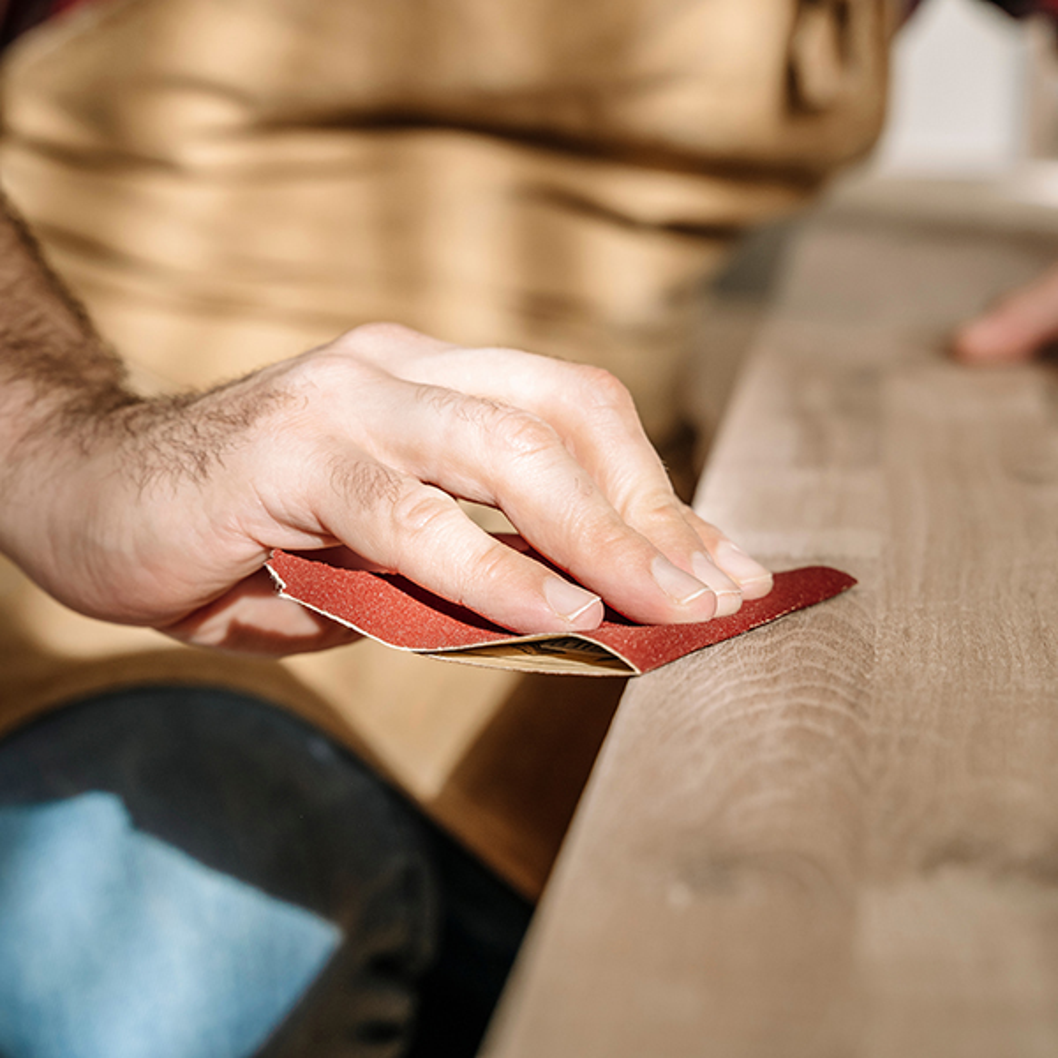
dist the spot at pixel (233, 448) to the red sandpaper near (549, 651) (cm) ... 9
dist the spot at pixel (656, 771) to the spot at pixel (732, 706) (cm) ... 3
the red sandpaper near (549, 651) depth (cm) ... 32
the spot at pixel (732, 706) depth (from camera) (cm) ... 30
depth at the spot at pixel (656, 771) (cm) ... 28
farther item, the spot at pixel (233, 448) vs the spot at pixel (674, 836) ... spot at pixel (233, 448)
